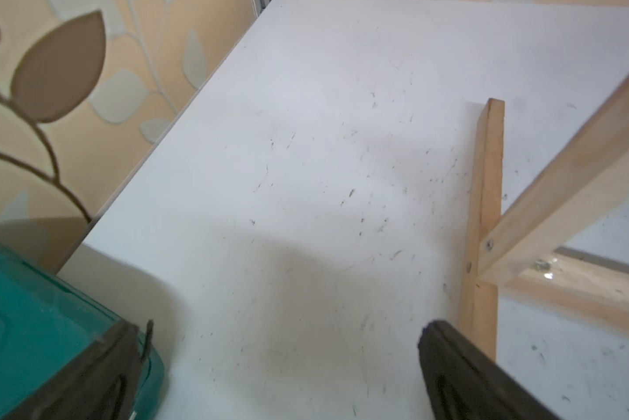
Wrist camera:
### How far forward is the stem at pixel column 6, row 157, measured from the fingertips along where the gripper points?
approximately 5.7 inches

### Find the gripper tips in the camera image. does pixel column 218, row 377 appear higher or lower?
lower

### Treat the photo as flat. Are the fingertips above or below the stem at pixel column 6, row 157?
below

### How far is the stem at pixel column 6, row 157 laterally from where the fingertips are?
left 8.5 inches

